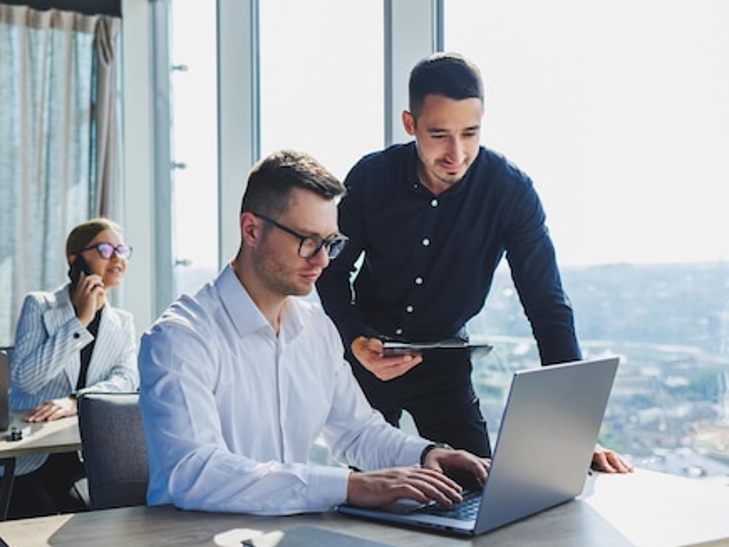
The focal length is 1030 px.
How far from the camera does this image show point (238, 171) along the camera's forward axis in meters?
4.60

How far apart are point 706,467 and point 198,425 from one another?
1.25 m

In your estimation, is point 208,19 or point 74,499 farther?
point 208,19

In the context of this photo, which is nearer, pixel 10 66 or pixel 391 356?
pixel 391 356

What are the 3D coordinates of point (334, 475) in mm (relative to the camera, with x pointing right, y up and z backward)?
(-51, -344, -1748)

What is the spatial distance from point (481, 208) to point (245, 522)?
1152 millimetres

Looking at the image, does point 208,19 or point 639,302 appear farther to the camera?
point 208,19

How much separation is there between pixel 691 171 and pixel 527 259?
42 centimetres

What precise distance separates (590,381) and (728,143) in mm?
882

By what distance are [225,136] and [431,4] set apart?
5.19 ft

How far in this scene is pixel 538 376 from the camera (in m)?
1.58

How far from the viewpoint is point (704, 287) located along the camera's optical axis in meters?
2.42

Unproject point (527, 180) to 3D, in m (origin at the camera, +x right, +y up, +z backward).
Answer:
(0.40, 0.23, -2.55)

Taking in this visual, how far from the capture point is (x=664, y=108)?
8.29ft

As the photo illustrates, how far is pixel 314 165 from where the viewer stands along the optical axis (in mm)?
2051

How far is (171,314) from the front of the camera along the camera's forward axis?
1987 mm

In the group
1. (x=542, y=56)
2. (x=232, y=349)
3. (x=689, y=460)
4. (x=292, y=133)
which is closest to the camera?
(x=232, y=349)

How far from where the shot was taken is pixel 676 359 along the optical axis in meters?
2.50

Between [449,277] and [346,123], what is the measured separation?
133 cm

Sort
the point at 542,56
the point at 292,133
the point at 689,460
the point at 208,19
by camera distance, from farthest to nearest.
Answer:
the point at 208,19
the point at 292,133
the point at 542,56
the point at 689,460

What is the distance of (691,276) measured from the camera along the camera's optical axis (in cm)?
245

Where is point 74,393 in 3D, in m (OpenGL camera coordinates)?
(-0.96, -0.40, -3.36)

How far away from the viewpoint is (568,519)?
1.73 meters
